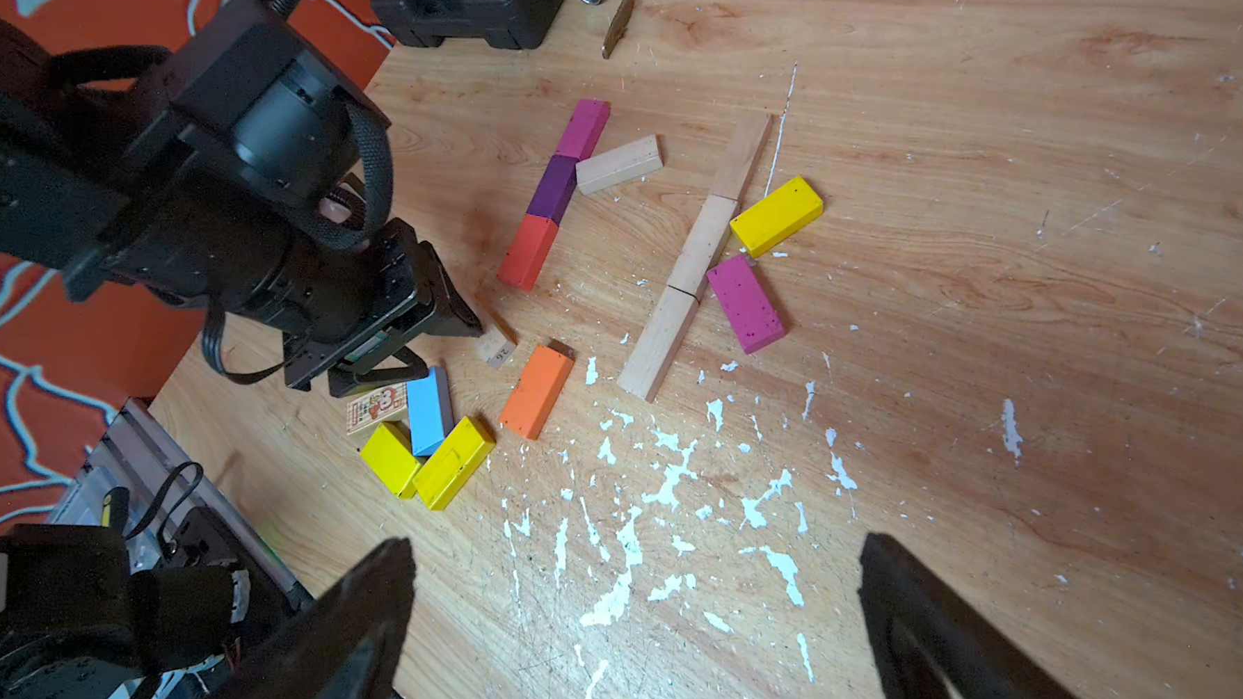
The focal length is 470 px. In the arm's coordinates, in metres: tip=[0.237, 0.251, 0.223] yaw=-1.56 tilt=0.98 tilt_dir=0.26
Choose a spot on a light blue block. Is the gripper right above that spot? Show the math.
Light blue block: pixel (427, 394)
Going straight down, the gripper lands at: (766, 556)
Error right in the image ≈ -0.253 m
Error up in the image ≈ 0.106 m
Image right, in the arm's axes = (cos(yaw), sin(yaw)) = (cos(-1.56), sin(-1.56)) = (0.011, -1.000)
Image up, in the arm's axes = (-sin(yaw), cos(yaw)) = (1.000, 0.011)
Move = error right × image right + error up × image up = -0.253 × (0.011, -1.000) + 0.106 × (1.000, 0.011) = (0.103, 0.254) m
Target = tip + move = (0.237, 0.251) + (0.103, 0.254) = (0.340, 0.505) m
Distance to move = √(0.103² + 0.254²) = 0.274 m
Lined up (within 0.02 m)? 0.274 ≥ 0.02, so no
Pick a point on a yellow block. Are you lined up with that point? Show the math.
Yellow block: pixel (789, 209)
Going straight down, the gripper lands at: (766, 556)
Error right in the image ≈ 0.041 m
Error up in the image ≈ 0.205 m
Image right, in the arm's axes = (cos(yaw), sin(yaw)) = (cos(-1.56), sin(-1.56)) = (0.011, -1.000)
Image up, in the arm's axes = (-sin(yaw), cos(yaw)) = (1.000, 0.011)
Move = error right × image right + error up × image up = 0.041 × (0.011, -1.000) + 0.205 × (1.000, 0.011) = (0.205, -0.039) m
Target = tip + move = (0.237, 0.251) + (0.205, -0.039) = (0.442, 0.212) m
Distance to move = √(0.205² + (-0.039)²) = 0.209 m
Lined up (within 0.02 m)? 0.209 ≥ 0.02, so no
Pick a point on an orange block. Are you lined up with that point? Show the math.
Orange block: pixel (548, 368)
Going straight down, the gripper lands at: (766, 556)
Error right in the image ≈ -0.144 m
Error up in the image ≈ 0.116 m
Image right, in the arm's axes = (cos(yaw), sin(yaw)) = (cos(-1.56), sin(-1.56)) = (0.011, -1.000)
Image up, in the arm's axes = (-sin(yaw), cos(yaw)) = (1.000, 0.011)
Move = error right × image right + error up × image up = -0.144 × (0.011, -1.000) + 0.116 × (1.000, 0.011) = (0.114, 0.145) m
Target = tip + move = (0.237, 0.251) + (0.114, 0.145) = (0.351, 0.396) m
Distance to move = √(0.114² + 0.145²) = 0.184 m
Lined up (within 0.02 m)? 0.184 ≥ 0.02, so no
